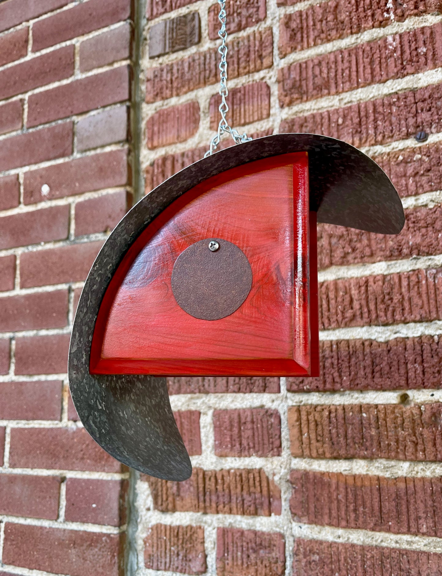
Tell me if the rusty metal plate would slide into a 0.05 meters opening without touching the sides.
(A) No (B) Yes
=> (A) No
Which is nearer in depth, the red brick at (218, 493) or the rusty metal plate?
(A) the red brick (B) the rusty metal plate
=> (B) the rusty metal plate
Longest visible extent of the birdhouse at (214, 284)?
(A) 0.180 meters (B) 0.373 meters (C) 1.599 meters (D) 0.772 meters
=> (B) 0.373 meters
